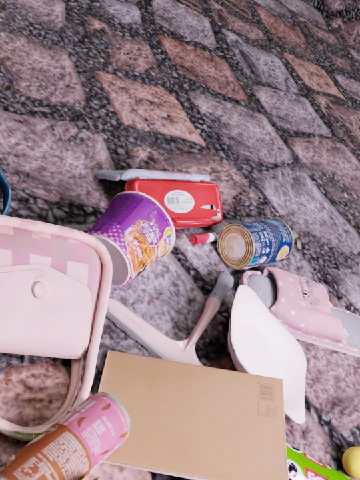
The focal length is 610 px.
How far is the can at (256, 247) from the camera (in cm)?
100.1
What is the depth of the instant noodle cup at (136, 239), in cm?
81.7
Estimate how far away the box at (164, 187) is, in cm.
99.7
